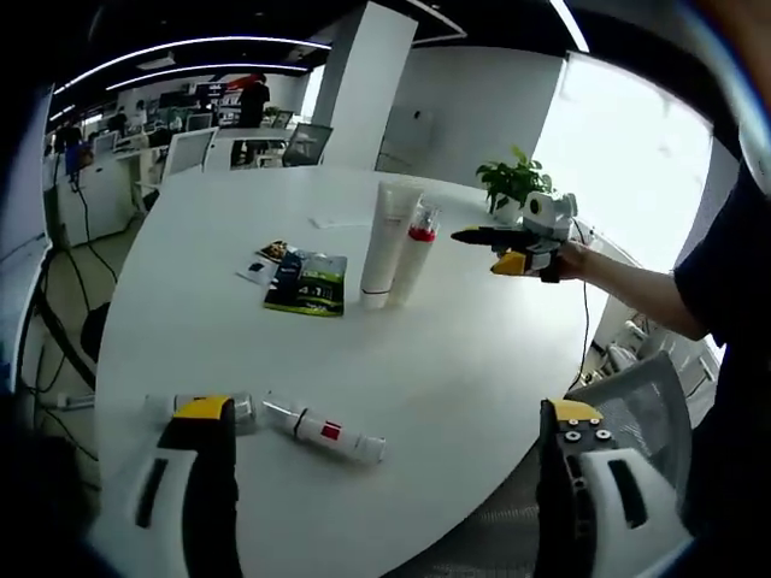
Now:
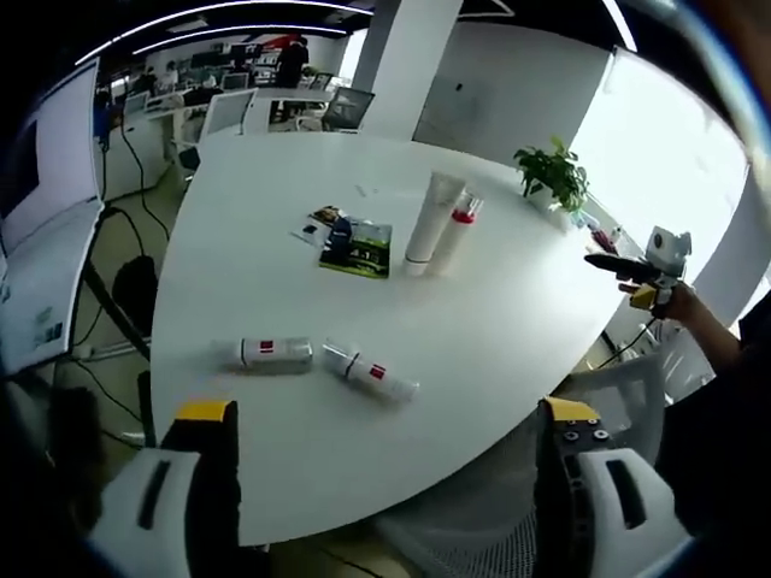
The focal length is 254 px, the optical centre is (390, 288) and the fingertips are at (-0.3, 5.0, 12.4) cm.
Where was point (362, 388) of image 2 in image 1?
[317, 448]
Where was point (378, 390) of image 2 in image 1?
[337, 451]
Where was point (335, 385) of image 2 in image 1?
[287, 446]
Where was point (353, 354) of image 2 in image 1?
[300, 411]
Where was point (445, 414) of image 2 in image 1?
[425, 470]
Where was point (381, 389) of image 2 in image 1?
[339, 450]
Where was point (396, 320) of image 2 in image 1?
[353, 364]
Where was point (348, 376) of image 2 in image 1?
[298, 436]
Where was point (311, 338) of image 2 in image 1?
[250, 393]
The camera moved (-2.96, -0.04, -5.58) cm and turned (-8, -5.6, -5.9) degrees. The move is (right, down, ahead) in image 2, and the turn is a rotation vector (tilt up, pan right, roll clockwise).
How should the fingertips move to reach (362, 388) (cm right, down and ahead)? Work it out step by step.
In image 1: (317, 448)
Lens distortion: too large to triangulate
Estimated depth ~ 28.4 cm
Right of the camera ~ -3.4 cm
Down from the camera ~ 11.8 cm
From the fingertips = (right, down, depth) - fingertips = (-3.4, 11.8, 28.4) - (-0.3, 5.0, 12.4) = (-3.1, 6.8, 16.0) cm
Between the fingers? no
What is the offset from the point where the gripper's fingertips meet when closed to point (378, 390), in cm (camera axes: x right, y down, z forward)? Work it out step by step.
In image 1: (337, 451)
Lens distortion: too large to triangulate
Estimated depth ~ 28.7 cm
Right of the camera ~ -1.4 cm
Down from the camera ~ 12.2 cm
From the fingertips = (right, down, depth) - fingertips = (-1.4, 12.2, 28.7) - (-0.3, 5.0, 12.4) = (-1.1, 7.2, 16.3) cm
Between the fingers? no
